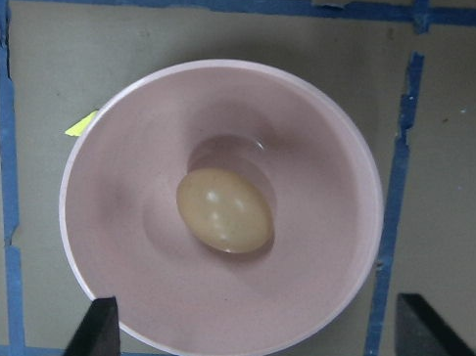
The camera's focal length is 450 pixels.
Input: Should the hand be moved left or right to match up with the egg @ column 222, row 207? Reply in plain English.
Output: Compared with the jaws, the egg @ column 222, row 207 is off to the left.
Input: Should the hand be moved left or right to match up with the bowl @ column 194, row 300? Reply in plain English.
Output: Compared with the jaws, the bowl @ column 194, row 300 is off to the left.
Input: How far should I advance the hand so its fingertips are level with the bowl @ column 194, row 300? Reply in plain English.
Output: Ignoring sideways offset, the bowl @ column 194, row 300 is ahead of the fingertips along the gripper's pointing direction by 9.0 centimeters.
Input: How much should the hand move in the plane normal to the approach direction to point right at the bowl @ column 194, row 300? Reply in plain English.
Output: To center the bowl @ column 194, row 300 on the tool axis, the gripper moves 2.6 centimeters to the left and 4.0 centimeters down.
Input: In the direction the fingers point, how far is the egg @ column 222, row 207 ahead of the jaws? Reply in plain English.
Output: The gripper's remaining advance to be level with the egg @ column 222, row 207 is 8.5 centimeters.
